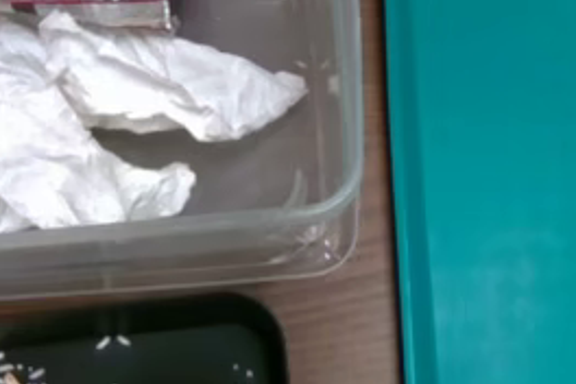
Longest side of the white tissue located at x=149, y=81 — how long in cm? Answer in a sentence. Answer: In real life, the white tissue located at x=149, y=81 is about 9.8 cm long.
